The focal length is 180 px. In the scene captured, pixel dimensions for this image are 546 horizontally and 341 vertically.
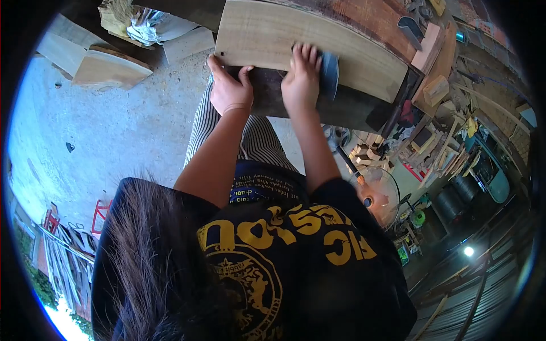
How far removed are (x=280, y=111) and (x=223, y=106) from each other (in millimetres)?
137

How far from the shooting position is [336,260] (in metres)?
0.16

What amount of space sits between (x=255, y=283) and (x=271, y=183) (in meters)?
0.23

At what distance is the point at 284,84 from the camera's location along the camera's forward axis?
0.32m

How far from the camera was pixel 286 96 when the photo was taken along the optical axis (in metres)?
0.33

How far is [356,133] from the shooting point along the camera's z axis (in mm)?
1523

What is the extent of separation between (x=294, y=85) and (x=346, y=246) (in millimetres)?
284

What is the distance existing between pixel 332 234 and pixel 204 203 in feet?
0.49

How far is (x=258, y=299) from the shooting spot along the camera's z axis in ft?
0.32

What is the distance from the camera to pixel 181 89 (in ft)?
3.04

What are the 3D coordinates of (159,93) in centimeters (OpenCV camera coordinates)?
(-75.7, -51.0, 88.1)

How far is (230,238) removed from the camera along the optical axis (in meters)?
0.13

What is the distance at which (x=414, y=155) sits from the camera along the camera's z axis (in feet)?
3.98

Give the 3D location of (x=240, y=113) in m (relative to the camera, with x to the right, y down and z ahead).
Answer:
(-0.065, -0.108, 0.313)

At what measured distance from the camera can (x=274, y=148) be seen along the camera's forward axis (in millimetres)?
570

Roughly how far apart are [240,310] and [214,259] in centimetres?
4.3

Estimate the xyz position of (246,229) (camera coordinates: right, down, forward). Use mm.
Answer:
(-25, 52, 147)

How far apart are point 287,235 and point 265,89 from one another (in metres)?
0.31
